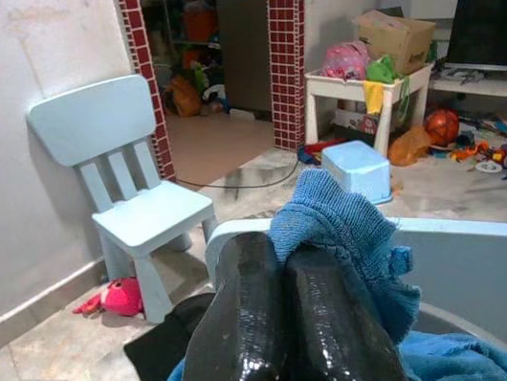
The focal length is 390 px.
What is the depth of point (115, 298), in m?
1.186
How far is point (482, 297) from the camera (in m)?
0.419
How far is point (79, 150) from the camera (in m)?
1.138
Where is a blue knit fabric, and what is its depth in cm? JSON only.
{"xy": [337, 220], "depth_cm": 9.4}
